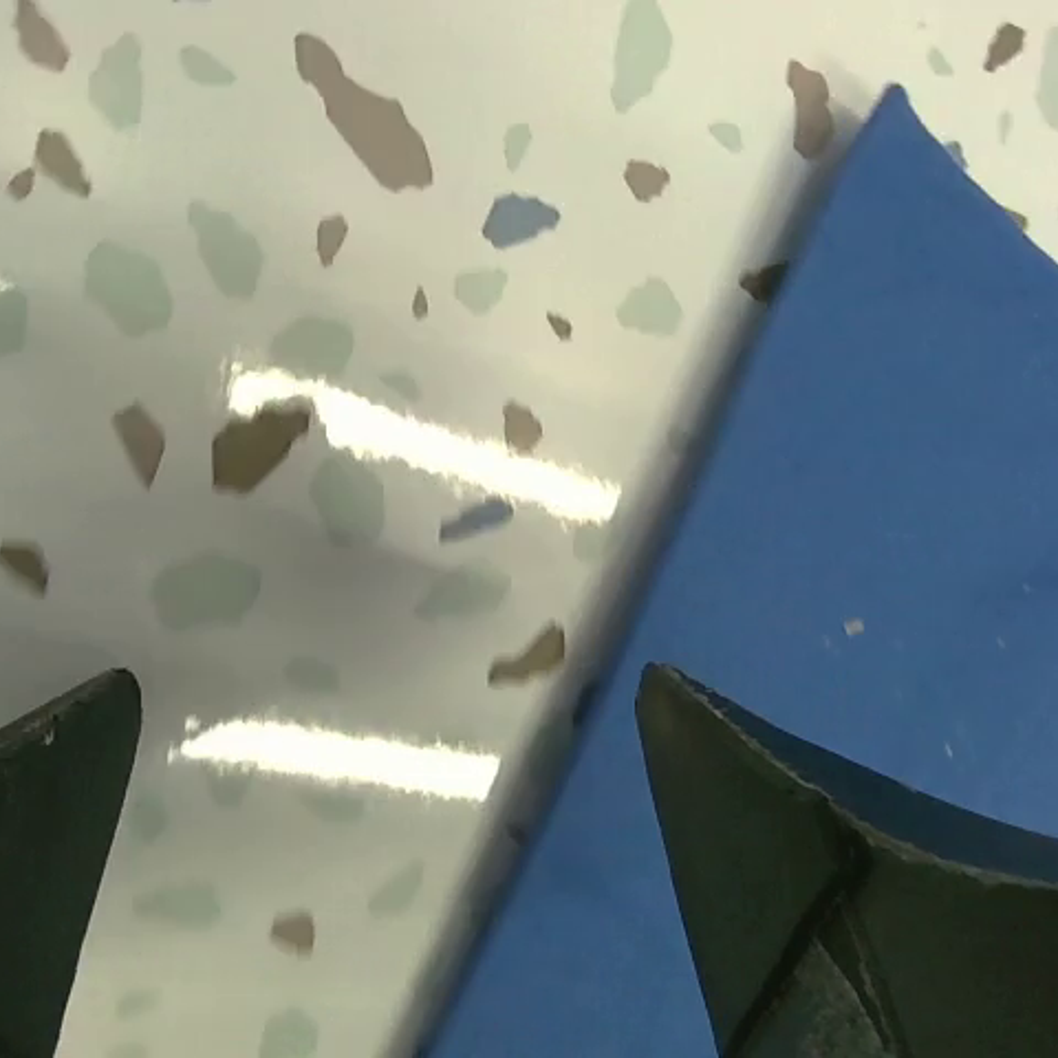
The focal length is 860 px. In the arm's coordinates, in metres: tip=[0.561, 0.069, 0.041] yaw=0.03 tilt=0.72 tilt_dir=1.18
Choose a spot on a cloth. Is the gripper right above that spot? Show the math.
Cloth: at (895, 563)
Going straight down, the gripper lands at: (354, 638)
Error right in the image ≈ 0.138 m
Error up in the image ≈ 0.006 m
Image right, in the arm's axes = (cos(yaw), sin(yaw)) = (cos(0.03), sin(0.03)) = (1.000, 0.030)
Image up, in the arm's axes = (-sin(yaw), cos(yaw)) = (-0.030, 1.000)
Move = error right × image right + error up × image up = 0.138 × (1.000, 0.030) + 0.006 × (-0.030, 1.000) = (0.138, 0.010) m
Goal = tip + move = (0.561, 0.069) + (0.138, 0.010) = (0.699, 0.079) m
Distance to move = √(0.138² + 0.010²) = 0.138 m
Lined up (within 0.02 m)? 0.138 ≥ 0.02, so no
